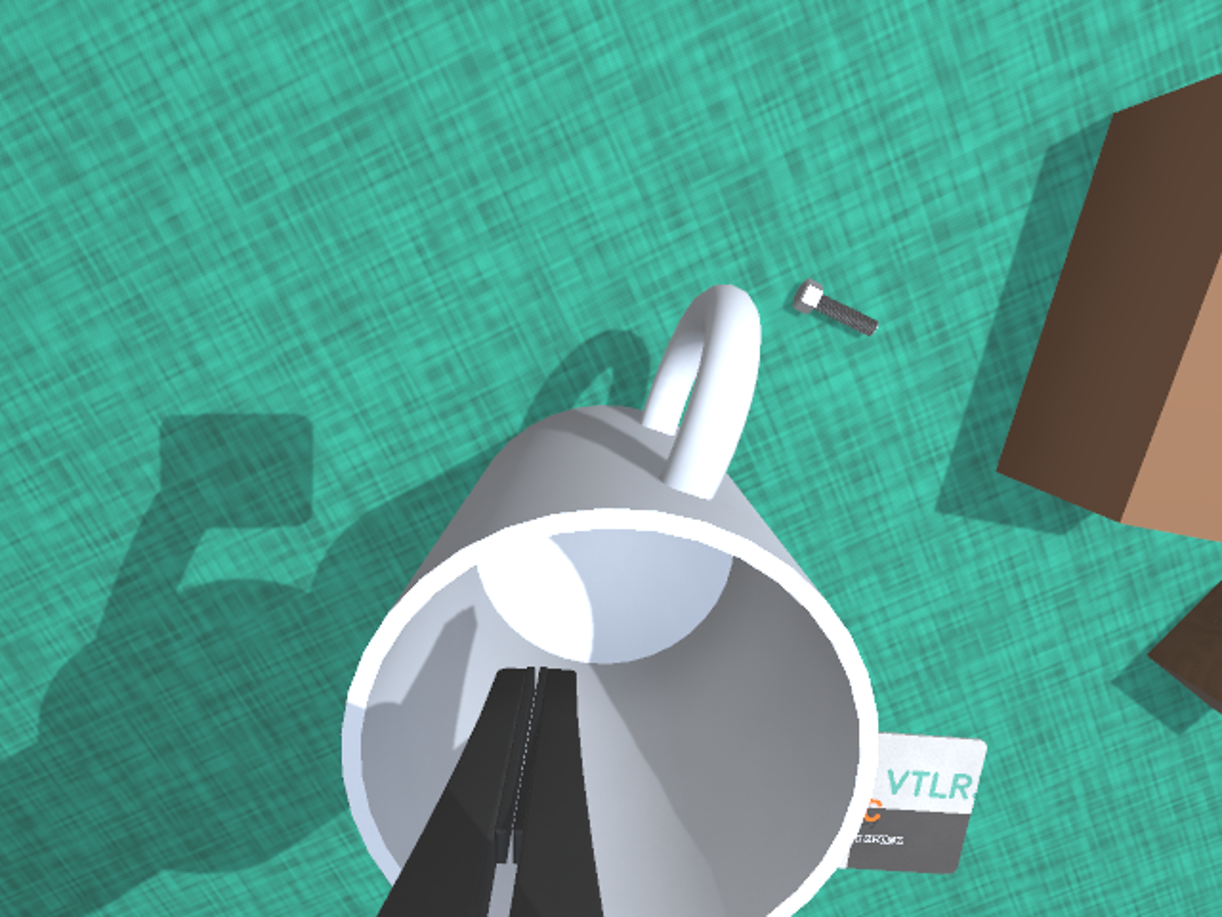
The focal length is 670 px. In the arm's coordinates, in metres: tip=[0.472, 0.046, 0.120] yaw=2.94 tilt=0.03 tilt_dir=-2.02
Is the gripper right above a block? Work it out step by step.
Block: pixel (1137, 331)
Where the gripper would land: (560, 532)
Gap right in the image: about 0.140 m
Gap up in the image: about 0.065 m
Image right, in the arm's axes = (cos(yaw), sin(yaw)) = (cos(2.94), sin(2.94)) = (-0.980, 0.200)
Image up, in the arm's axes = (-sin(yaw), cos(yaw)) = (-0.200, -0.980)
Move = gap right * image right + gap up * image up = 0.140 * (-0.980, 0.200) + 0.065 * (-0.200, -0.980) = (-0.150, -0.036) m
Target = tip + move = (0.472, 0.046) + (-0.150, -0.036) = (0.322, 0.010) m
Distance to move = sqrt((-0.150)^2 + (-0.036)^2) = 0.154 m
Lined up (within 0.02 m)? 0.154 >= 0.02, so no
